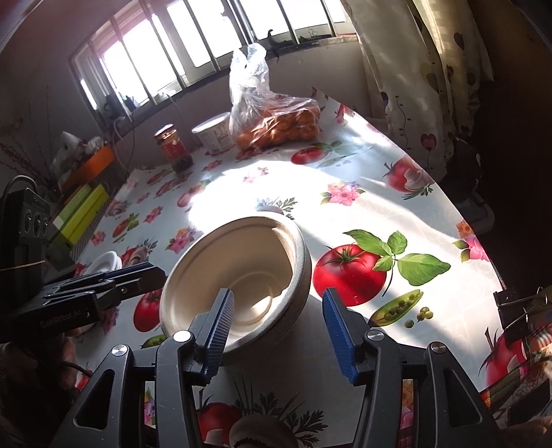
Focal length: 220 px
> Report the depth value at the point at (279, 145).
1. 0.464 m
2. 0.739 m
1. 0.464 m
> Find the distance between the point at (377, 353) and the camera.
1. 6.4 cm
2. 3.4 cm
1. 6.4 cm
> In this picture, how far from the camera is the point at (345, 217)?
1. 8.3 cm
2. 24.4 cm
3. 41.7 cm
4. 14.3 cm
2. 24.4 cm
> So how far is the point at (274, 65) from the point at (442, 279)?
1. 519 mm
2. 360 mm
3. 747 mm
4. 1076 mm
3. 747 mm
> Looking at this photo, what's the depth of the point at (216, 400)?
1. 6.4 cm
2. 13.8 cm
2. 13.8 cm
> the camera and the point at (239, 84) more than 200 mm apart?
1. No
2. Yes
2. Yes
